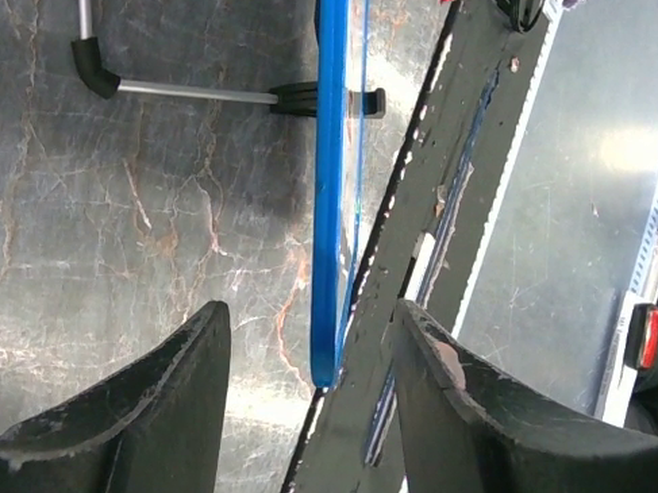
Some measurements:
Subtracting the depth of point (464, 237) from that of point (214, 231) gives -15.6 centimeters.
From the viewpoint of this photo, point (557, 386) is 61.5 centimeters away.
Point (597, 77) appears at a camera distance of 57.5 centimeters.
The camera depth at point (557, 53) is 51.4 centimeters.
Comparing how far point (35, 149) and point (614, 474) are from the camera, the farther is point (35, 149).
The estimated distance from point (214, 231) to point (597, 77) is 45.5 centimeters.
